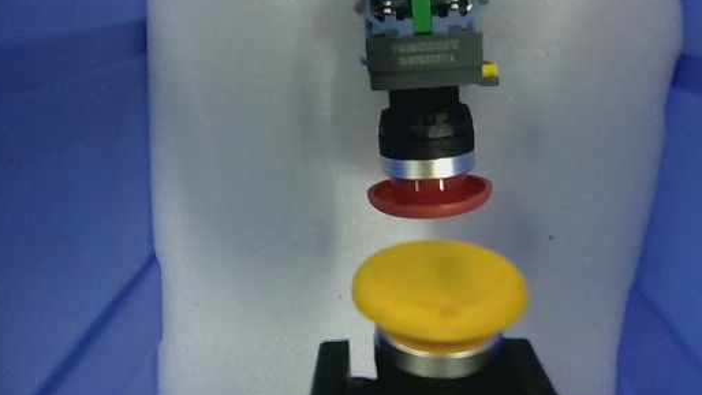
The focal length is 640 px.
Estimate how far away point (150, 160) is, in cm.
21.4
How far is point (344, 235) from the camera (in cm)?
22.2
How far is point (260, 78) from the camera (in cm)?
20.8
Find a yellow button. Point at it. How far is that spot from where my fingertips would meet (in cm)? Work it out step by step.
Where the fingertips would meet: pixel (423, 376), depth ≈ 16.0 cm
Yellow button: pixel (436, 294), depth ≈ 14.2 cm
Ahead = object depth - fingertip depth = 14.2 - 16.0 = -1.8 cm
Right of the fingertips ≈ 0.1 cm
Down from the fingertips ≈ -2.5 cm
Straight-line distance = √(ahead² + right² + down²) = √((-1.8)² + 0.1² + (-2.5)²) = 3.1 cm
